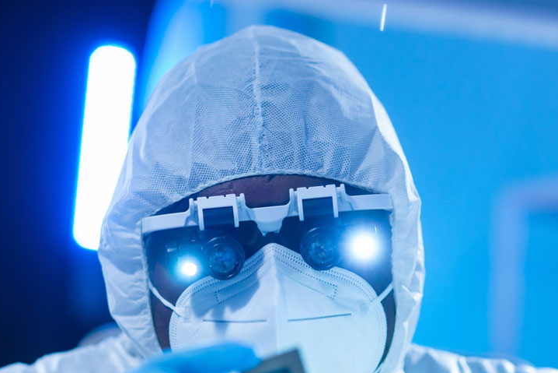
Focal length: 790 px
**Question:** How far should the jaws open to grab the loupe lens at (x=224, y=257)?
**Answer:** 0.026 metres.

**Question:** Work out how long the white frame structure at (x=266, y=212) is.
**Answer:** 0.155 metres.

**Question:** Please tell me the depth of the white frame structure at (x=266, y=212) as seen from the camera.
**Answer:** 0.490 metres.

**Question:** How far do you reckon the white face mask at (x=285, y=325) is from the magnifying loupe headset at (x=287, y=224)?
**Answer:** 0.069 metres.

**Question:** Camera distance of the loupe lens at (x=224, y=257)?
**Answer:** 0.479 metres.

